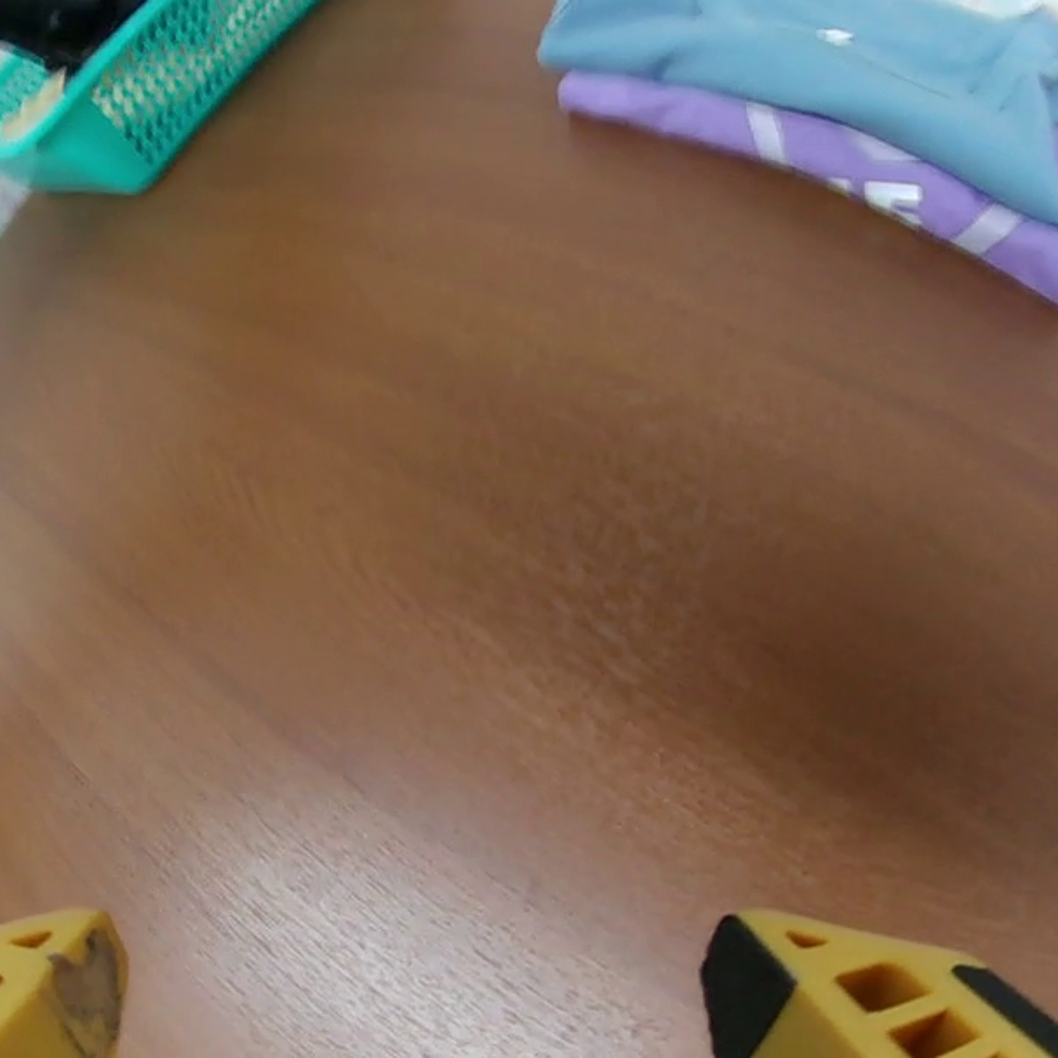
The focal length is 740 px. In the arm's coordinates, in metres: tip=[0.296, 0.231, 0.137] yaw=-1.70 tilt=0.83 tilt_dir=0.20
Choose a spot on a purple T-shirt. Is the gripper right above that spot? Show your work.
Purple T-shirt: pixel (822, 160)
Spot straight below the gripper: (586, 856)
Gap right in the image ~ 0.120 m
Gap up in the image ~ 0.239 m
Image right, in the arm's axes = (cos(yaw), sin(yaw)) = (cos(-1.70), sin(-1.70)) = (-0.129, -0.992)
Image up, in the arm's axes = (-sin(yaw), cos(yaw)) = (0.992, -0.129)
Move = gap right * image right + gap up * image up = 0.120 * (-0.129, -0.992) + 0.239 * (0.992, -0.129) = (0.222, -0.150) m
Target = tip + move = (0.296, 0.231) + (0.222, -0.150) = (0.518, 0.081) m
Distance to move = sqrt(0.222**2 + (-0.150)**2) = 0.268 m
Lined up (within 0.02 m)? 0.268 >= 0.02, so no
